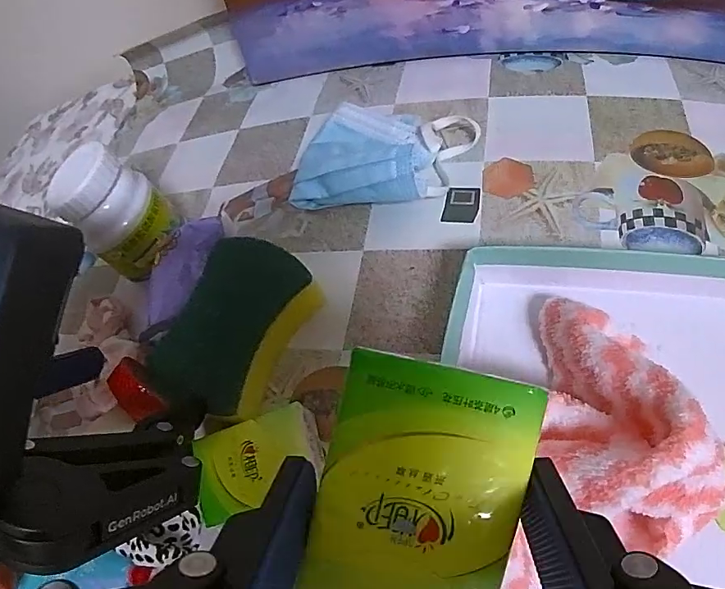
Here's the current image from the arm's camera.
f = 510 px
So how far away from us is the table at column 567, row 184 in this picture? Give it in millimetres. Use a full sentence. The table at column 567, row 184 is at a depth of 265 millimetres.
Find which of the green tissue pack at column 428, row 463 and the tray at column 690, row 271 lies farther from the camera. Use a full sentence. Ranking the green tissue pack at column 428, row 463 and the tray at column 690, row 271 by depth, the farther comes out as the tray.
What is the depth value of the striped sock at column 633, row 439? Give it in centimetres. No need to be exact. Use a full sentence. In this image, the depth of the striped sock at column 633, row 439 is roughly 16 centimetres.
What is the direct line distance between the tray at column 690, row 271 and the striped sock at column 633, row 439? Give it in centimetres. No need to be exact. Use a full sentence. From the tray at column 690, row 271 to the striped sock at column 633, row 439 it is 9 centimetres.
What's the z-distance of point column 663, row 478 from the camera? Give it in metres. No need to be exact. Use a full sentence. From the lens, point column 663, row 478 is about 0.13 metres away.
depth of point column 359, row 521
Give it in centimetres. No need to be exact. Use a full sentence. Point column 359, row 521 lies at roughly 10 centimetres from the camera.
